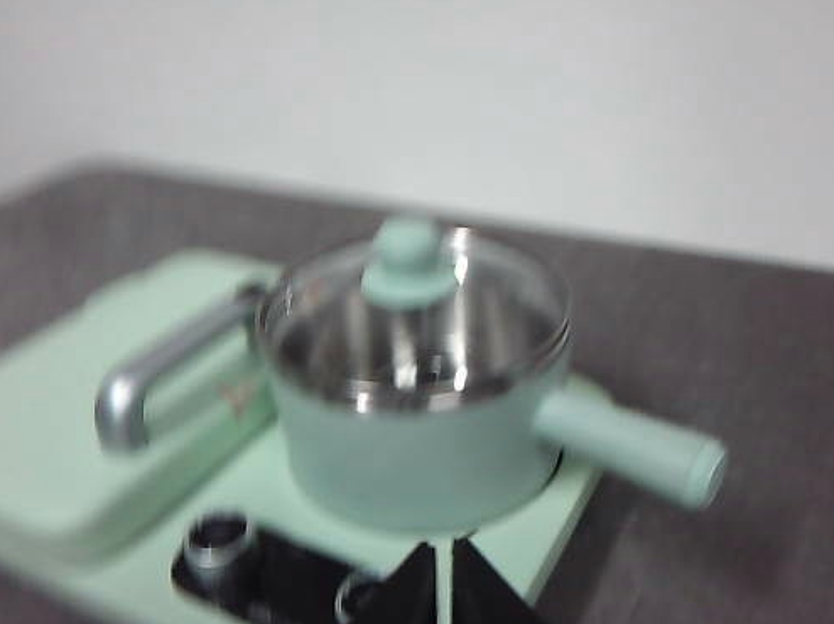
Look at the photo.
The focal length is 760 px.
how far sideways is the steamer at (x=419, y=439) from the tool tip
(in centimetres) Use a full sentence. Answer: The lateral offset of the steamer at (x=419, y=439) from the gripper fingertips is 1.0 cm to the left.
Tell me whether the jaws would still fall short of the steamer at (x=419, y=439) once pushed 10 cm along their axis. Return a boolean. Answer: True
